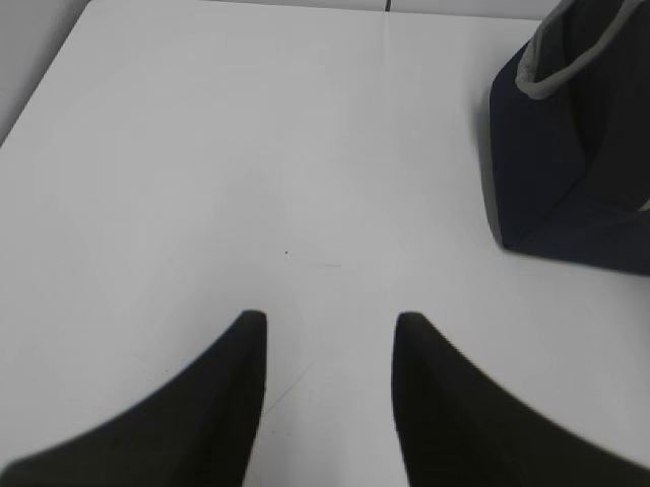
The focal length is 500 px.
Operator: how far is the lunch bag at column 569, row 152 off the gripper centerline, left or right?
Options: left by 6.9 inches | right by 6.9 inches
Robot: right by 6.9 inches
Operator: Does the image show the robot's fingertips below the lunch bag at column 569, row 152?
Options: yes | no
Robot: yes
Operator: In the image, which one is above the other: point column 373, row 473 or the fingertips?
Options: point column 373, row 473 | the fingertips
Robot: the fingertips
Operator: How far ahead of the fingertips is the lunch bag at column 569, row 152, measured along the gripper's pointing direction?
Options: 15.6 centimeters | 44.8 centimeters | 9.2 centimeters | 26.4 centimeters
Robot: 26.4 centimeters
